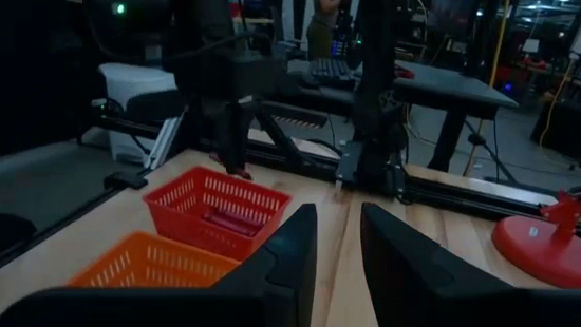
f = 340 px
[request] Please tell me the depth of pixel (x=392, y=136) as seen from the camera.
[A] 591 mm [B] 278 mm
[reply] [A]
[request] What distance separates pixel (x=31, y=179) from the camera?
[A] 394 mm [B] 1900 mm [C] 865 mm
[reply] [B]
[request] From the camera's viewpoint, is pixel (x=245, y=96) closer in than pixel (x=427, y=271)?
[A] Yes [B] No
[reply] [B]
